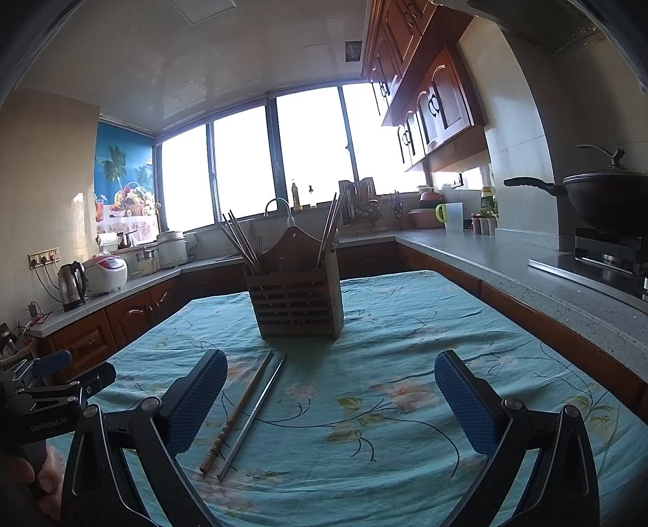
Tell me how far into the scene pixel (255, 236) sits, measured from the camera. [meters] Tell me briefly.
Its depth is about 1.95m.

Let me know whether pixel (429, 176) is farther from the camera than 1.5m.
yes

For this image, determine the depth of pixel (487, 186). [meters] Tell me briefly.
Maybe 1.11m.

